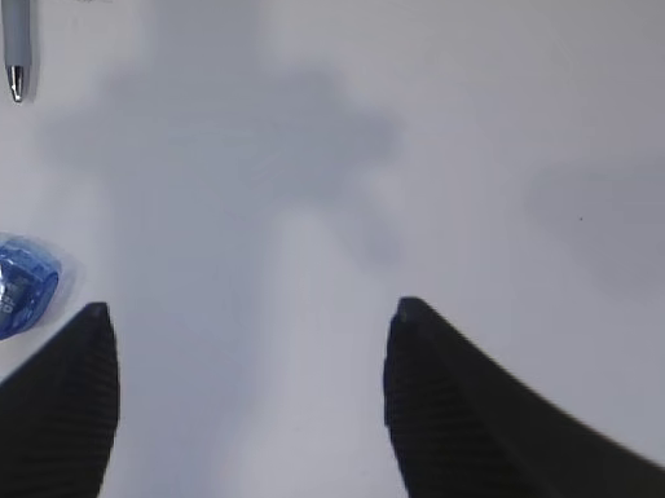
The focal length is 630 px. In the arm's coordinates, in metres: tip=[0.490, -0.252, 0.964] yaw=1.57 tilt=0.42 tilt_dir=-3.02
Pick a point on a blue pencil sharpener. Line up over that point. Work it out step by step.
Blue pencil sharpener: pixel (10, 280)
Going straight down, the gripper lands at: (260, 234)
Error right in the picture: about -0.110 m
Error up in the picture: about -0.018 m
Picture right, in the arm's axes = (cos(yaw), sin(yaw)) = (cos(1.57), sin(1.57)) = (0.001, 1.000)
Picture up, in the arm's axes = (-sin(yaw), cos(yaw)) = (-1.000, 0.001)
Move = error right * picture right + error up * picture up = -0.110 * (0.001, 1.000) + (-0.018) * (-1.000, 0.001) = (0.018, -0.110) m
Goal = tip + move = (0.490, -0.252) + (0.018, -0.110) = (0.508, -0.362) m
Distance to move = sqrt(0.018^2 + (-0.110)^2) = 0.111 m
Lined up before the move (within 0.02 m)? 0.111 >= 0.02, so no
